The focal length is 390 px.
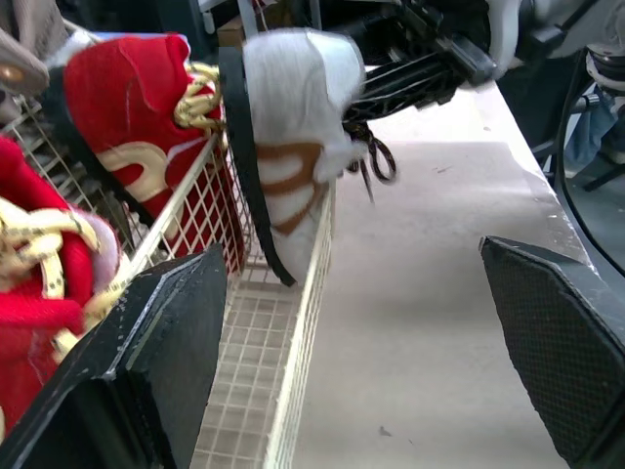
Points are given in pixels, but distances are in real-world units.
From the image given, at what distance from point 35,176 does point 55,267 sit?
0.099 ft

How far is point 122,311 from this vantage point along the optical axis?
65 mm

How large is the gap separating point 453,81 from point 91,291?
0.186 meters

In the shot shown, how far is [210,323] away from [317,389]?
17.9cm

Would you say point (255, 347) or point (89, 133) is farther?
point (255, 347)

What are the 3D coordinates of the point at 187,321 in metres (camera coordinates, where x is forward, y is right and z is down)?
(0.072, -0.024, 0.017)

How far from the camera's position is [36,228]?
0.098 m

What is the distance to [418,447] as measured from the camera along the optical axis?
0.706ft

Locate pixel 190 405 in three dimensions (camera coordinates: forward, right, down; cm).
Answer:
(7.2, -2.4, 3.3)

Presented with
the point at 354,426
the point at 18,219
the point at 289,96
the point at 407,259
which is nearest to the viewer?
the point at 18,219

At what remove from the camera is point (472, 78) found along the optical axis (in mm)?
182

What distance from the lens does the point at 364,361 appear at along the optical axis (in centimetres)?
25.7

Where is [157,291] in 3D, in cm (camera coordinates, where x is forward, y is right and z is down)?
(7.0, -2.9, 1.1)

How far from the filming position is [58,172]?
0.644ft

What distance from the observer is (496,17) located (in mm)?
187

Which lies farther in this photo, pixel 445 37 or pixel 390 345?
pixel 390 345

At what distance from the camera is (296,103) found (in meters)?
0.163

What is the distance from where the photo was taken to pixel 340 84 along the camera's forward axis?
0.165 metres

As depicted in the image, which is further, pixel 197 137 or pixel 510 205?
pixel 510 205

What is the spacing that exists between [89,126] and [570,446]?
0.671 feet

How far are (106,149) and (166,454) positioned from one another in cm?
16.2

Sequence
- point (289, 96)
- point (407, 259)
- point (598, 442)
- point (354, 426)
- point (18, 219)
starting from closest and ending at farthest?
point (598, 442)
point (18, 219)
point (289, 96)
point (354, 426)
point (407, 259)

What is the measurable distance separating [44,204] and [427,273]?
0.871 feet
